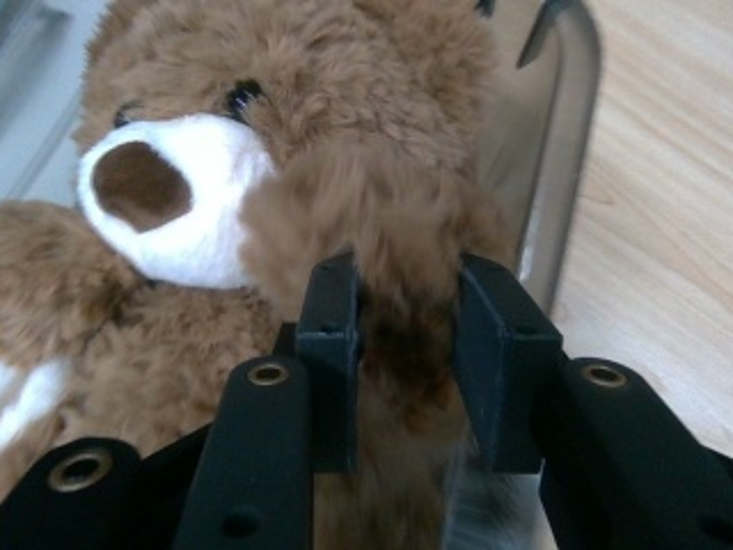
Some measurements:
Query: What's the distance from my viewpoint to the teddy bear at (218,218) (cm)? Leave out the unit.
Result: 10.5
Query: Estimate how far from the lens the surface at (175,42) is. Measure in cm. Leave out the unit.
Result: 12.4
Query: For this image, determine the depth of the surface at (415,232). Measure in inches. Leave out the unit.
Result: 4.0
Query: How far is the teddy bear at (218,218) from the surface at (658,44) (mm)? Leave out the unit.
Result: 286
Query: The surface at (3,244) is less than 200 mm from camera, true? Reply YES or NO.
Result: YES
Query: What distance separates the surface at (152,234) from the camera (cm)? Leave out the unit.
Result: 10.7
